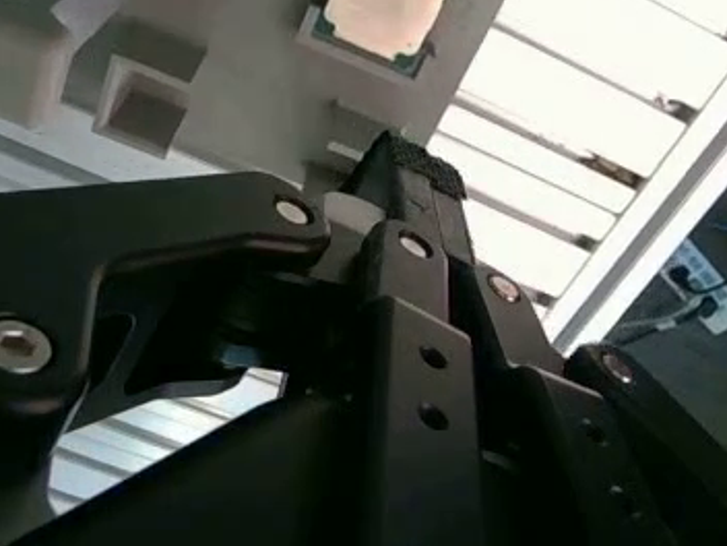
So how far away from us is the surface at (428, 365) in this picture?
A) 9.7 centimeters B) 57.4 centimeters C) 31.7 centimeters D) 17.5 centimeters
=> A)
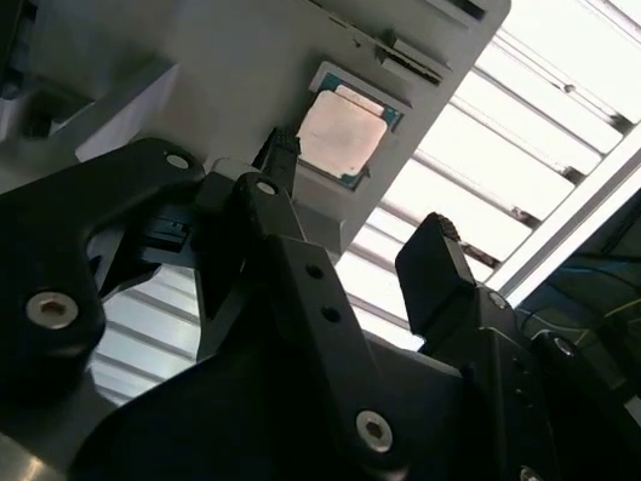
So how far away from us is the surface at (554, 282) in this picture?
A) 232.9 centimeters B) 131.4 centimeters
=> B)
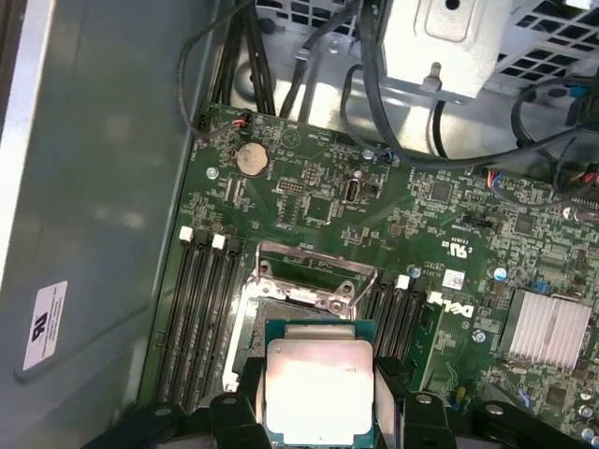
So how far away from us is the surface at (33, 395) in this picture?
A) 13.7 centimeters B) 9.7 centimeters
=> A)
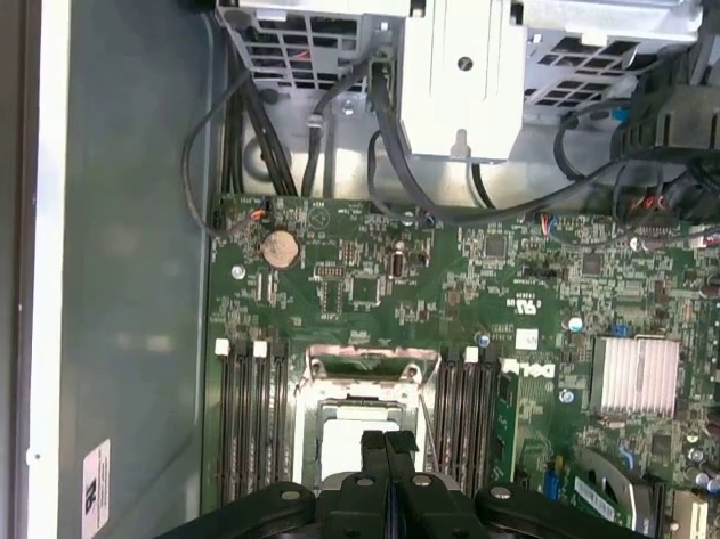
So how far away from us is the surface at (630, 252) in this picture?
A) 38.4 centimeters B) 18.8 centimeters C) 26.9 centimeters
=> C)
